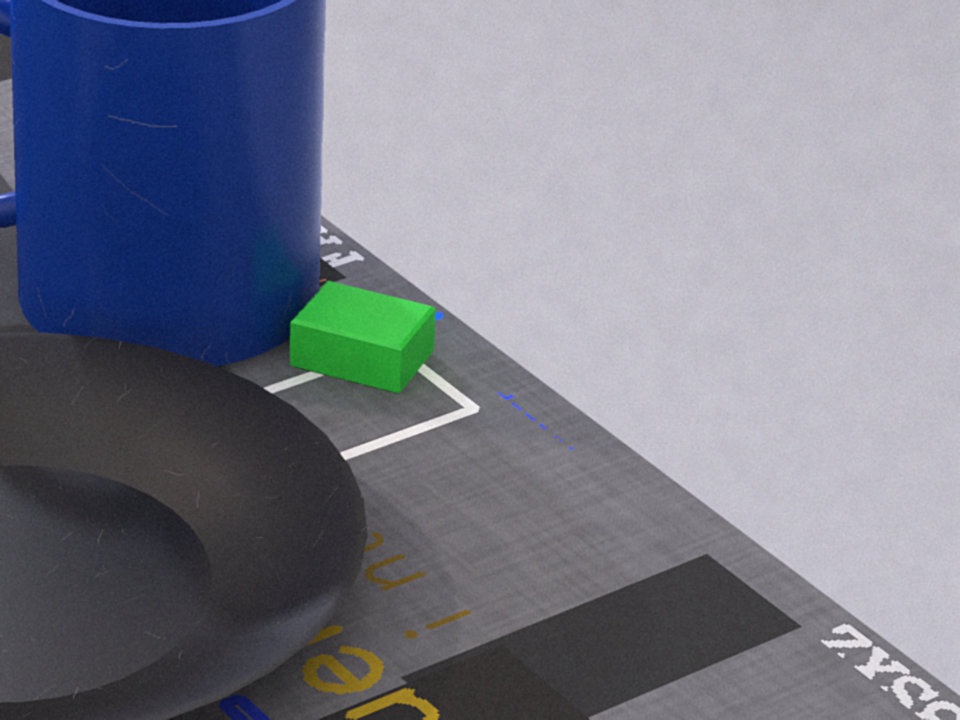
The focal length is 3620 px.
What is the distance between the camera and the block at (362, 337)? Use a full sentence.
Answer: The camera sees the block at (362, 337) at a depth of 103.8cm.
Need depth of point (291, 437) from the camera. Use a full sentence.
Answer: Point (291, 437) has a depth from the camera of 98.5cm.
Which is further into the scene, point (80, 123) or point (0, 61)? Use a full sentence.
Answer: Of the two, point (80, 123) and point (0, 61), the farther is point (0, 61).
